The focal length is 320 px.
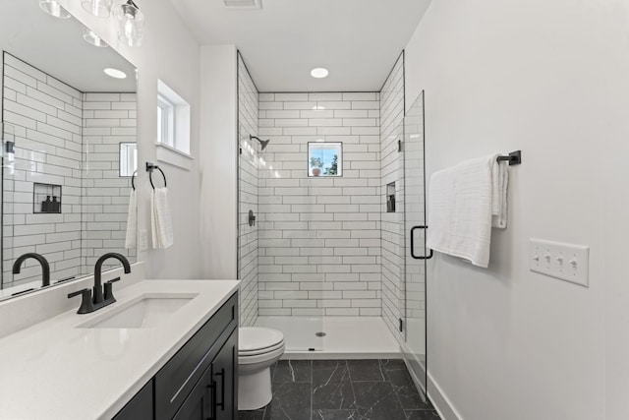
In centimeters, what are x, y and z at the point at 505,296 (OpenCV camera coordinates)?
(78, 35, 130)

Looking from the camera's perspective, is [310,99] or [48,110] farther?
[310,99]

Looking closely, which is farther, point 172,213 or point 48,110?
point 172,213

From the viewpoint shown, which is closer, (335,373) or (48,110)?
(48,110)

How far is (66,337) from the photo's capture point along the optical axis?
0.95m

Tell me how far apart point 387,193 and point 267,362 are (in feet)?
6.73

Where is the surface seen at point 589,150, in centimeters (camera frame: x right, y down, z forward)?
(78, -17, 90)

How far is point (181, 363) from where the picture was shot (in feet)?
3.21

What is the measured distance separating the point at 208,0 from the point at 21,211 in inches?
68.6

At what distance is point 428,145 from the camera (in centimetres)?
216

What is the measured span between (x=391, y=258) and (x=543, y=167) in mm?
2183

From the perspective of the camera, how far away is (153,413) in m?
0.81

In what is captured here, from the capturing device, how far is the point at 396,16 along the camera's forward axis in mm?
2225

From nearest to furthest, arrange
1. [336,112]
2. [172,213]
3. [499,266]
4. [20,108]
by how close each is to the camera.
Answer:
[20,108], [499,266], [172,213], [336,112]

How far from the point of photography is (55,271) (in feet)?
3.85

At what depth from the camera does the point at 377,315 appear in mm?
3547

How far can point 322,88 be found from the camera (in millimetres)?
3486

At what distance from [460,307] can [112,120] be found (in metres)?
1.97

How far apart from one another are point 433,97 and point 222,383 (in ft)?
6.54

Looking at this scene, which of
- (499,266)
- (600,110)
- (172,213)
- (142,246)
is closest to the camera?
(600,110)

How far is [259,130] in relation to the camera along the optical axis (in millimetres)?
3609

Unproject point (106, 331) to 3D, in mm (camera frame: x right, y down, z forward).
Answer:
(-651, 382, 993)

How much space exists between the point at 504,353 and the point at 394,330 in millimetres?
1784
